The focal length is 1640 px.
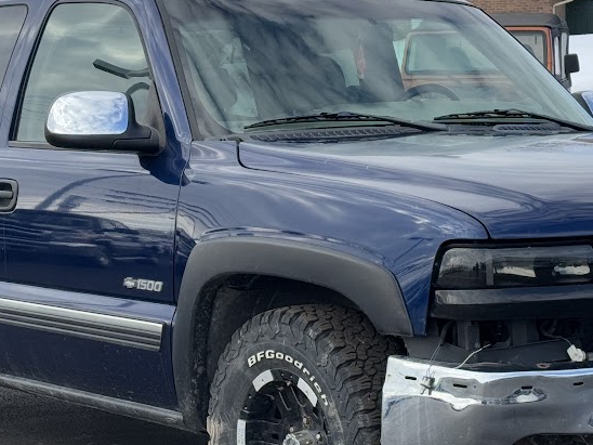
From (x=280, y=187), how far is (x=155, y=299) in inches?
26.2

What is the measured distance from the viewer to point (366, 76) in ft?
18.7

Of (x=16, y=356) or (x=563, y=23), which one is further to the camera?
(x=563, y=23)

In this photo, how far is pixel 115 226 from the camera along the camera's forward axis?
5429 millimetres

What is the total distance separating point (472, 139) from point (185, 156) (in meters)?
0.94

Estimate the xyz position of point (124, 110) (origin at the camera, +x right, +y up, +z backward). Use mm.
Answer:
(-549, 357, -5271)

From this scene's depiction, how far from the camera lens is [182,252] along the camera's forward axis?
5169mm

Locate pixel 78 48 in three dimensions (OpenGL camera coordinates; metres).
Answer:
(-0.79, 0.63, -5.97)

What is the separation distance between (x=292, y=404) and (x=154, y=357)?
57 centimetres

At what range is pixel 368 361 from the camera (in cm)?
468

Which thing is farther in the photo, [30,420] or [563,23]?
[563,23]

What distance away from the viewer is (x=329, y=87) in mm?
5609

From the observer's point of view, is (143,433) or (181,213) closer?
(181,213)

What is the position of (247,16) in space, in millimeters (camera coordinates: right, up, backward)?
(-171, 715, -5731)

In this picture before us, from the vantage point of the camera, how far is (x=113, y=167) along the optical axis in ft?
18.1

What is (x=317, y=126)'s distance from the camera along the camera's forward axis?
213 inches

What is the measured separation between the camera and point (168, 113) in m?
5.42

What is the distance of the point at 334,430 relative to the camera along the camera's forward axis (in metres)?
4.69

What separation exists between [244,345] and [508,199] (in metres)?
1.00

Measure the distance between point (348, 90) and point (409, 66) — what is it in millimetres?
423

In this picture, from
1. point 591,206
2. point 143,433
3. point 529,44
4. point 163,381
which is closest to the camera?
point 591,206

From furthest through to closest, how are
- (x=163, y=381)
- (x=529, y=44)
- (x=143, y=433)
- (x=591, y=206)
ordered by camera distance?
(x=529, y=44), (x=143, y=433), (x=163, y=381), (x=591, y=206)

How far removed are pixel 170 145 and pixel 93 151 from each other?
322 millimetres
